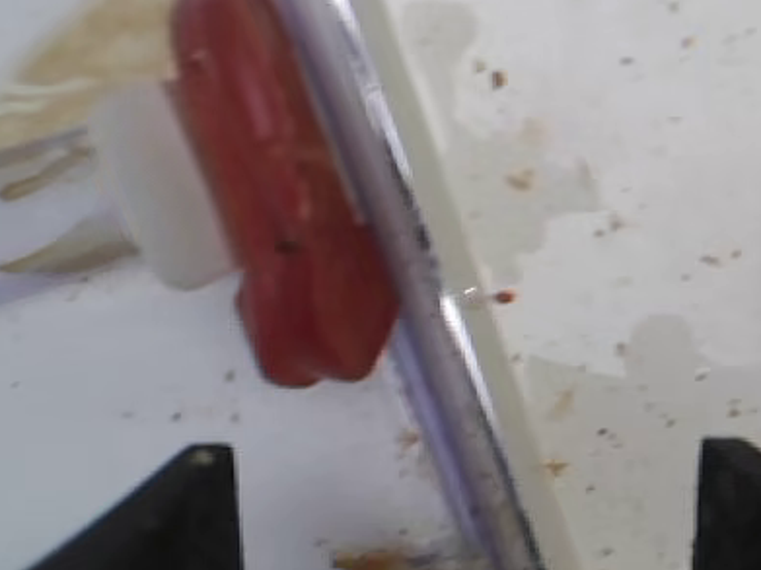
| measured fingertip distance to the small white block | 10 centimeters |
